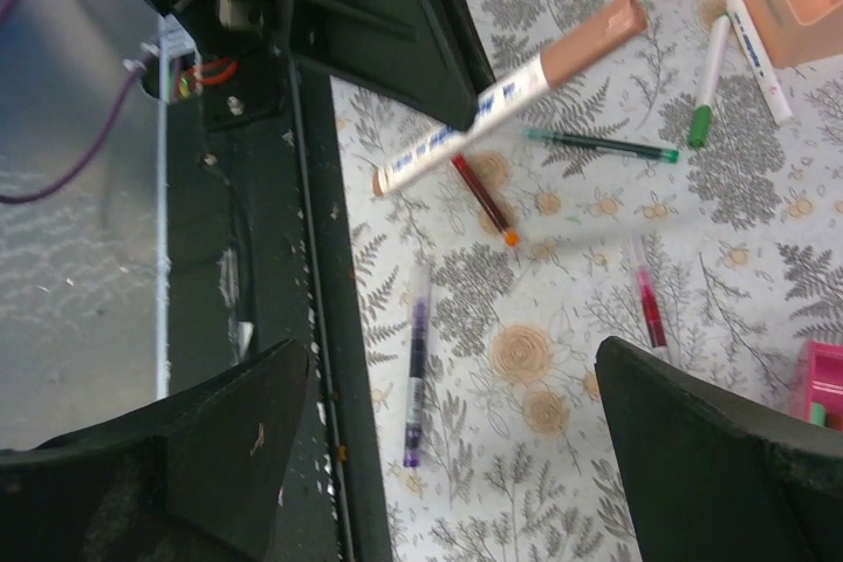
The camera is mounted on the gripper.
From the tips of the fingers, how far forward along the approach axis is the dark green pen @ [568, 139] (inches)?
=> 10.1 inches
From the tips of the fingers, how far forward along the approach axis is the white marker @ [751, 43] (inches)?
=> 12.3 inches
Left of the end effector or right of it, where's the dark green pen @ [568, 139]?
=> Right
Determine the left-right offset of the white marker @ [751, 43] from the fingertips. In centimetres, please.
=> 23.1 centimetres right
